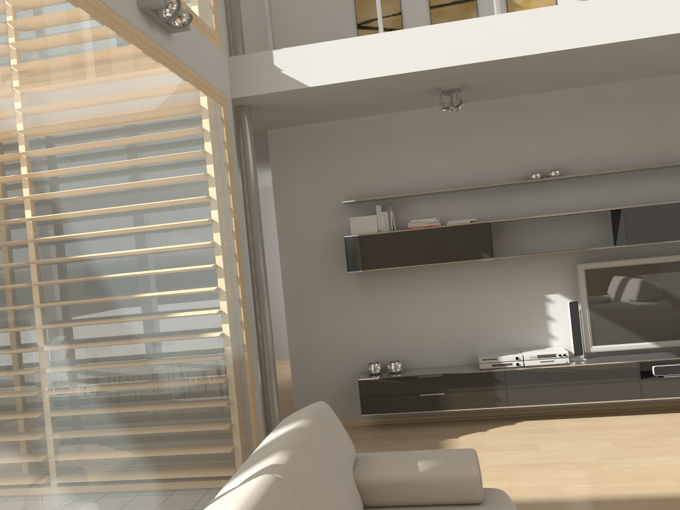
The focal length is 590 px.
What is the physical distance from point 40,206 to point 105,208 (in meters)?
0.41

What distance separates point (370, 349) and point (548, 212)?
192cm

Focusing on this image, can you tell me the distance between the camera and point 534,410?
498cm

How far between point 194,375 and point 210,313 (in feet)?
1.42

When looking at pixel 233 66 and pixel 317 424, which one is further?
pixel 233 66

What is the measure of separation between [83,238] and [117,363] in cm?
54

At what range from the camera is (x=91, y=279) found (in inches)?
90.8

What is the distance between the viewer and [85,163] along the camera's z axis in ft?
7.67

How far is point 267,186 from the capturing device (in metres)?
9.07

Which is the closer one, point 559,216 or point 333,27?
point 559,216

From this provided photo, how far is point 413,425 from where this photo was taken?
5.03 meters

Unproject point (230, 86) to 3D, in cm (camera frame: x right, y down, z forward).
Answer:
(-79, -121, 424)

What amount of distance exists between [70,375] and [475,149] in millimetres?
3864

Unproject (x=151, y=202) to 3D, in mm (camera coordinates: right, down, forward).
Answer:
(-917, -254, 2867)

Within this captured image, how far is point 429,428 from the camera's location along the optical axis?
4.89m

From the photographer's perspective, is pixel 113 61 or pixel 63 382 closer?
pixel 63 382

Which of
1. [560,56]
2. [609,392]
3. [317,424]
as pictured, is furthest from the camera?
[609,392]

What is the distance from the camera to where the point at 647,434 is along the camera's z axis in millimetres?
4236

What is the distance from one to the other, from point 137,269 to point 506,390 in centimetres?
322

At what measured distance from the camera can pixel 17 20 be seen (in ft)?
6.63

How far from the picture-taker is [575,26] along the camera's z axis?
387 centimetres

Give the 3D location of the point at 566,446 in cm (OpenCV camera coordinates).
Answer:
(160, 135, 416)

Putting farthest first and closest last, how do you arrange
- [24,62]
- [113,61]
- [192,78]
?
[192,78] → [113,61] → [24,62]
